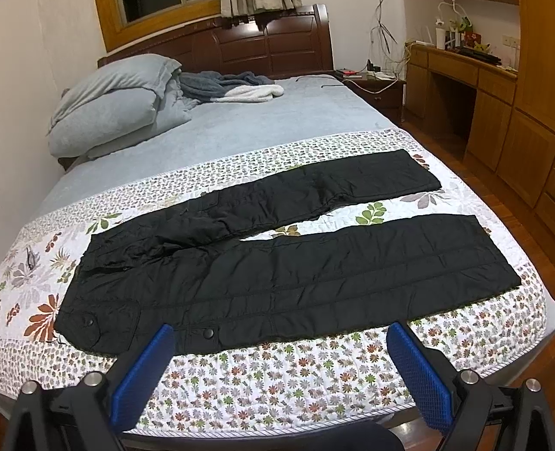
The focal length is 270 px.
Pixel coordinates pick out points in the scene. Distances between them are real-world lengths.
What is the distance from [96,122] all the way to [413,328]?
4.948ft

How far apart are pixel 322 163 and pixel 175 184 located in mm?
454

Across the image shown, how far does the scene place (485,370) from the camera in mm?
264

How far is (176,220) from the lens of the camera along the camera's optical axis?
549 millimetres

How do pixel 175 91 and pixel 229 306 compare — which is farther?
pixel 175 91

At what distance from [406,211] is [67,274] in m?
0.862

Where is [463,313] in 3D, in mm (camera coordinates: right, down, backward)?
(298, 134, -329)

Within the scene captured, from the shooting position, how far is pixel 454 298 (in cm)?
35.2

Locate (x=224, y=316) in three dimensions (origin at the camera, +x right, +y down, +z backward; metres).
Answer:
(-0.088, 0.147, -0.408)

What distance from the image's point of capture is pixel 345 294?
40.4 cm

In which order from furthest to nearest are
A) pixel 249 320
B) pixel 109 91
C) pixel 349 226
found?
pixel 109 91, pixel 349 226, pixel 249 320

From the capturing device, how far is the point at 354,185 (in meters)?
0.611

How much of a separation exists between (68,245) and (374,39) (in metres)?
2.450

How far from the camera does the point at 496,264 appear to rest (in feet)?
1.219

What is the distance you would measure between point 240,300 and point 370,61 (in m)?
2.213

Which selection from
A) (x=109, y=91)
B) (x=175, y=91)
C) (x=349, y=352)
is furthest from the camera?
(x=175, y=91)

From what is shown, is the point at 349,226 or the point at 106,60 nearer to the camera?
the point at 349,226

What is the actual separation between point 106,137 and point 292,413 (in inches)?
56.22

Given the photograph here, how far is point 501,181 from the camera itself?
118.0 centimetres

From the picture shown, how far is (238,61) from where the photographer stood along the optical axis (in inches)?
66.73

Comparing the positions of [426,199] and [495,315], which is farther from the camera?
[426,199]

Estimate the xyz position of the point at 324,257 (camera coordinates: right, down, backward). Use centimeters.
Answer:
(8.4, 5.7, -46.8)

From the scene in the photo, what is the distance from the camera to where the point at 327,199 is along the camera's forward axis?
1.925 feet
